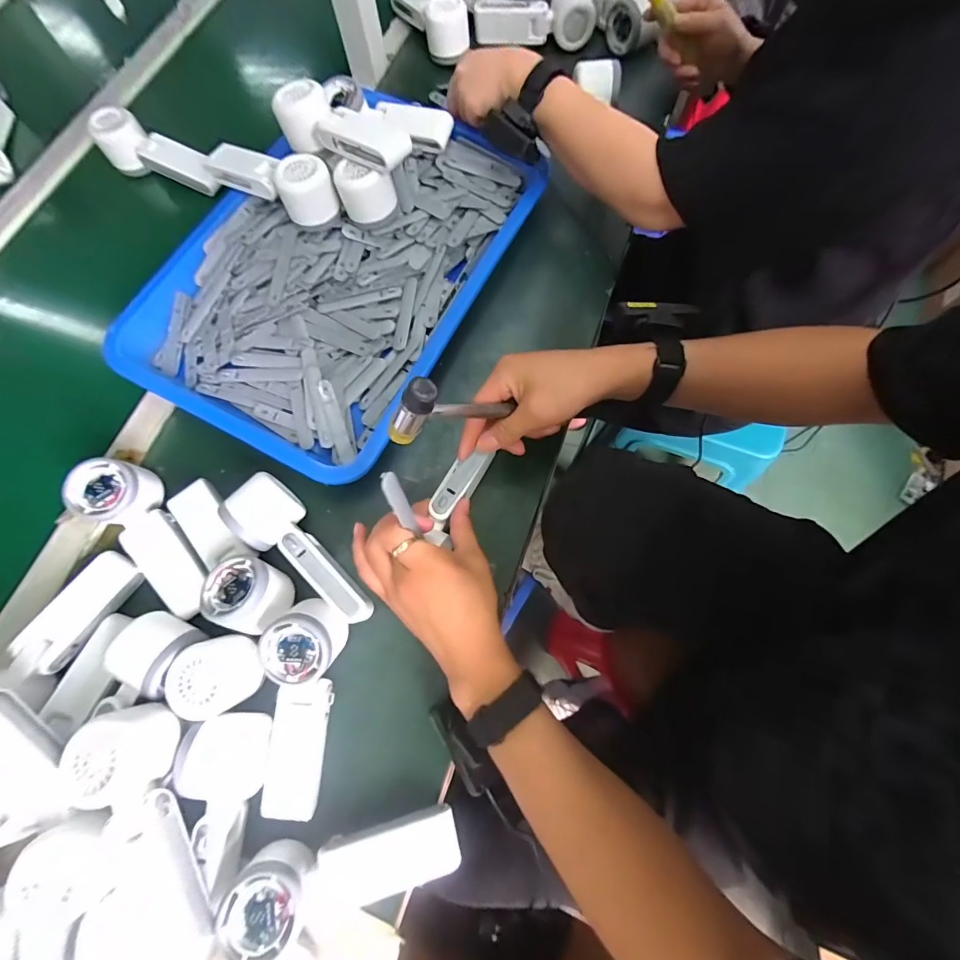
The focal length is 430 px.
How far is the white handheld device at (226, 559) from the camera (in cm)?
38.7
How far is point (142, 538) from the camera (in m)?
0.383
